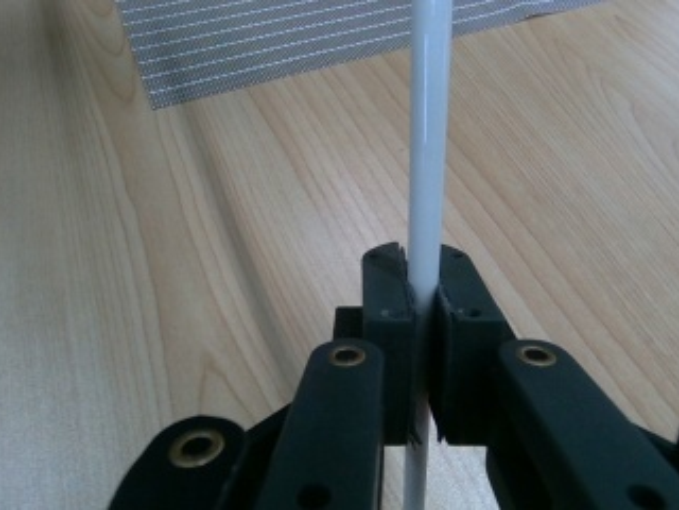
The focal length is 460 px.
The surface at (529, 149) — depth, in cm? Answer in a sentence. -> The surface at (529, 149) appears at a camera distance of 21.0 centimetres.
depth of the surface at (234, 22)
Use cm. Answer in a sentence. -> As far as I can tell, the surface at (234, 22) is 26.2 centimetres from the camera.
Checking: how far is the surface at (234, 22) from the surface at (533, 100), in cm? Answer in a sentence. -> The distance of the surface at (234, 22) from the surface at (533, 100) is about 16.9 centimetres.
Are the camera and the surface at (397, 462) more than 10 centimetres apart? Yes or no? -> Yes.
